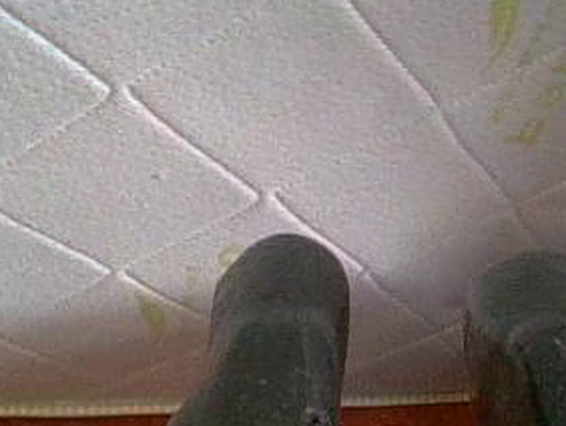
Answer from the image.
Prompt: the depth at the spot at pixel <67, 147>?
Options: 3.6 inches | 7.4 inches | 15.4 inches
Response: 15.4 inches

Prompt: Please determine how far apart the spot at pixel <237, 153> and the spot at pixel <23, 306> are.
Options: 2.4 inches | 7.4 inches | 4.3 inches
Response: 7.4 inches

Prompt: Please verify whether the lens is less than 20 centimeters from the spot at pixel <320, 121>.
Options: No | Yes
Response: No

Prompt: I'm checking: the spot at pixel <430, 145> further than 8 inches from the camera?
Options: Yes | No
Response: Yes

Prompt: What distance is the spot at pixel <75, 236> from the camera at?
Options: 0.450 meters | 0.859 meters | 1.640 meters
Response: 0.450 meters

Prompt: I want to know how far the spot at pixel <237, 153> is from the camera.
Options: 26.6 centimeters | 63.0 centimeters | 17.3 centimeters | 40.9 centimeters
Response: 40.9 centimeters

